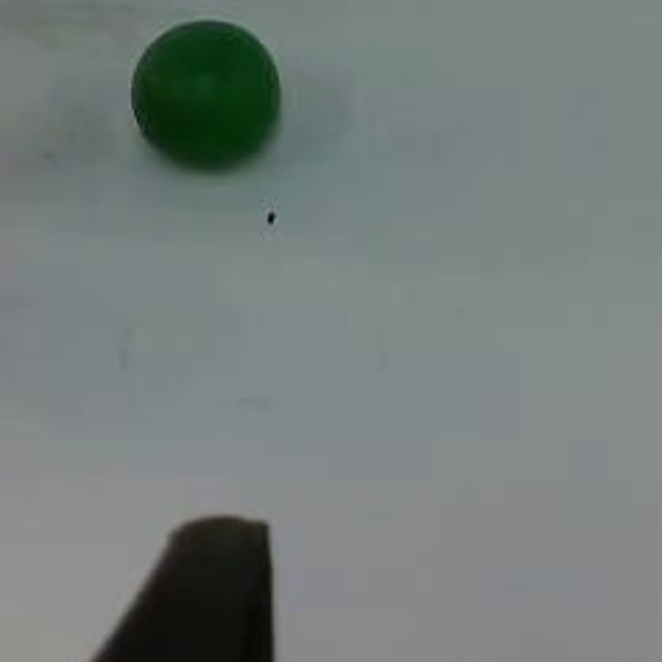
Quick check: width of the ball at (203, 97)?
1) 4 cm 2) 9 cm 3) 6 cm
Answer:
1) 4 cm
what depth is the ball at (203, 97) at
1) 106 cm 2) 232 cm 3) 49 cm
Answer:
3) 49 cm
